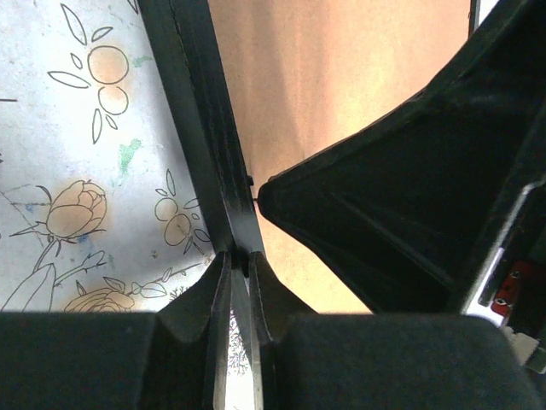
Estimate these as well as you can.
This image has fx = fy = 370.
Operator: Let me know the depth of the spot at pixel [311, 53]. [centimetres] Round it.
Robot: About 17 centimetres
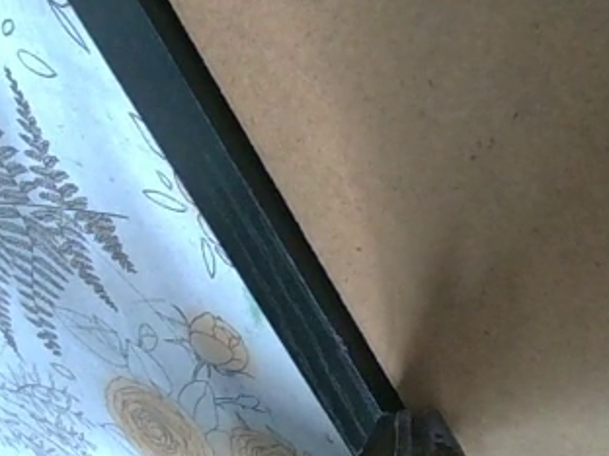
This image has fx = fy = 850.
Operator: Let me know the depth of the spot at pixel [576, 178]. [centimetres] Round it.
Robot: About 10 centimetres
